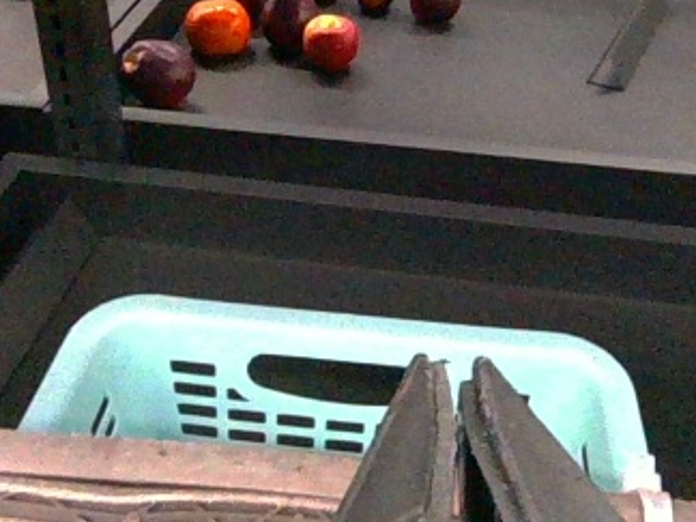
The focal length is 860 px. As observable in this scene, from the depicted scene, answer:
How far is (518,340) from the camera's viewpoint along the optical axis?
0.440 metres

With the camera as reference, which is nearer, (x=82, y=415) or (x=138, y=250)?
(x=82, y=415)

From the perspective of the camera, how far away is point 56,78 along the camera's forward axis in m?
0.757

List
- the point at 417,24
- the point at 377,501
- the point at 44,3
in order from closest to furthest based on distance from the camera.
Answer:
the point at 377,501 < the point at 44,3 < the point at 417,24

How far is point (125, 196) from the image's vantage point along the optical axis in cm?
78.0

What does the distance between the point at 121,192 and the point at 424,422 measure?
729mm

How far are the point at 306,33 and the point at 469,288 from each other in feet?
1.663

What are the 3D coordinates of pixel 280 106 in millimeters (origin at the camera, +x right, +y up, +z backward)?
(-82, 190, -1046)

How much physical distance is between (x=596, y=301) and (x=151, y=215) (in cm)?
40.8

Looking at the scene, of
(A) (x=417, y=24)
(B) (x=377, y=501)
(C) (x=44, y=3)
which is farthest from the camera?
(A) (x=417, y=24)

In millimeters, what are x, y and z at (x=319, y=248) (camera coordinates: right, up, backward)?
(-26, 13, -779)

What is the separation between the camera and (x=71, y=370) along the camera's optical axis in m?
0.428

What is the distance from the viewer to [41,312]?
716 millimetres

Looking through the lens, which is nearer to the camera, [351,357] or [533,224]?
[351,357]

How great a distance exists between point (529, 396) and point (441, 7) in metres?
0.888

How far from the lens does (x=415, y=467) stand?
0.078 m

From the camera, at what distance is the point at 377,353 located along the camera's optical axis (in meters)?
0.446

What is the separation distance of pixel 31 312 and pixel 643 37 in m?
0.915

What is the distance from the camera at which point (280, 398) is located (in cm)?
47.7

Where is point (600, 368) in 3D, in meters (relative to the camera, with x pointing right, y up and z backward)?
(0.125, -0.053, -0.426)

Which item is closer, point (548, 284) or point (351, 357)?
point (351, 357)

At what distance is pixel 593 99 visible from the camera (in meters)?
1.072

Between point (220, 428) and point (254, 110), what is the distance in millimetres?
618
